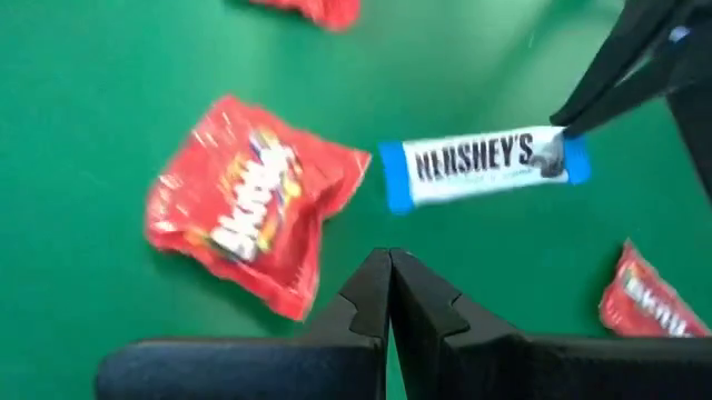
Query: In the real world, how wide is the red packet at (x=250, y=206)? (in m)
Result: 0.065
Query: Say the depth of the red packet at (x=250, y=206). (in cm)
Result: 13.7
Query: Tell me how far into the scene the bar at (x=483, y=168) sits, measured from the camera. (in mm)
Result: 158
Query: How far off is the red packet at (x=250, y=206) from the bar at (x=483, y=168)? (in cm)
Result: 10.0
